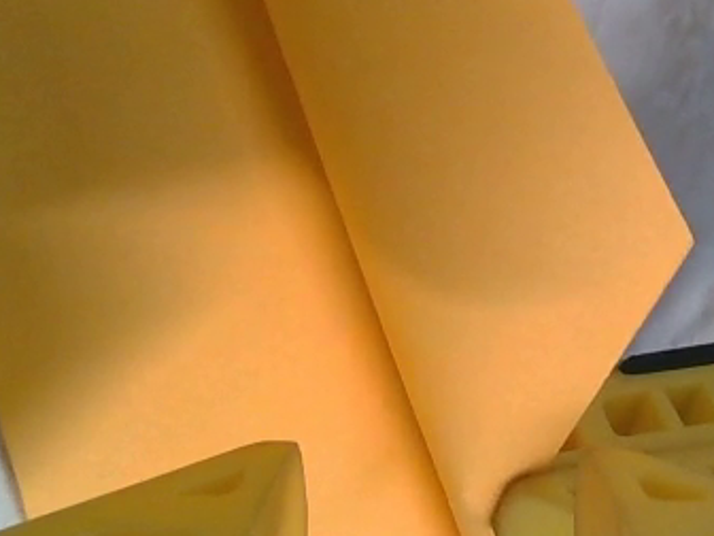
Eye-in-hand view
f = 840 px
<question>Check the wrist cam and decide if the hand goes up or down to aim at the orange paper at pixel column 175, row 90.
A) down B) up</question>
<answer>B)</answer>
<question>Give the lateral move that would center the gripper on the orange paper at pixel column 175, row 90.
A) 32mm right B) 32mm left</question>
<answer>B)</answer>
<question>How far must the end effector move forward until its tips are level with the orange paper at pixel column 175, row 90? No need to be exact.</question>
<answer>26mm.</answer>
